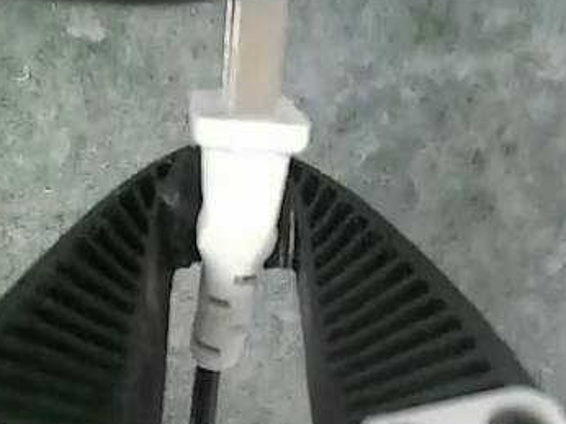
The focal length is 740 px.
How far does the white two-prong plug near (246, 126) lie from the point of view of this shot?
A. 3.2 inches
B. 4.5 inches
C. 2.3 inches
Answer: B
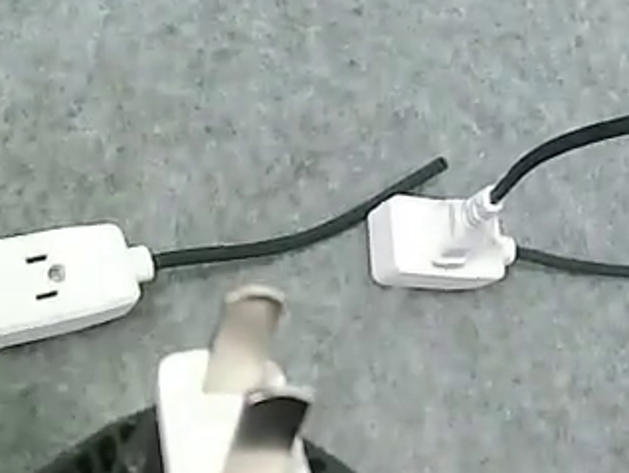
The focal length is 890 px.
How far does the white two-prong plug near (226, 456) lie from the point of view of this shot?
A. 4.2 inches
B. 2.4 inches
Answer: A
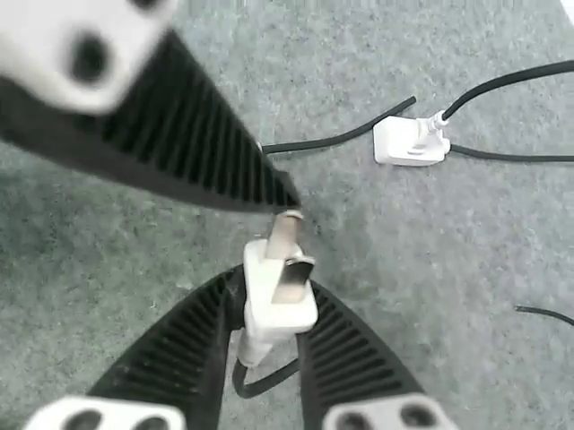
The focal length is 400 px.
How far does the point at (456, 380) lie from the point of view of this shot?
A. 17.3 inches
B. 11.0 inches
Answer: B
